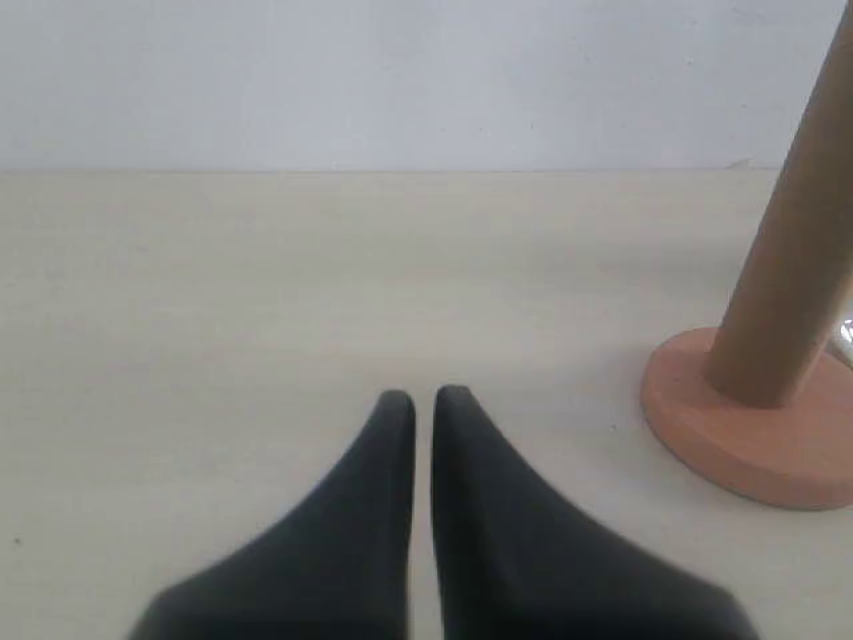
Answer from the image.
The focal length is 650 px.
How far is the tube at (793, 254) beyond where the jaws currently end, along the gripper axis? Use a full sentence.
The axial distance from the jaws to the tube at (793, 254) is 19.5 centimetres.
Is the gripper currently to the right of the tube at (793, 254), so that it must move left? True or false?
false
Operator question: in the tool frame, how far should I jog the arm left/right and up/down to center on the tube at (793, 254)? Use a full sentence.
To center the tube at (793, 254) on the tool axis, the gripper moves 17.1 centimetres right and 2.1 centimetres down.
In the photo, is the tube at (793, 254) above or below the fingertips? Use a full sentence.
In the photo, the tube at (793, 254) is above the fingertips.
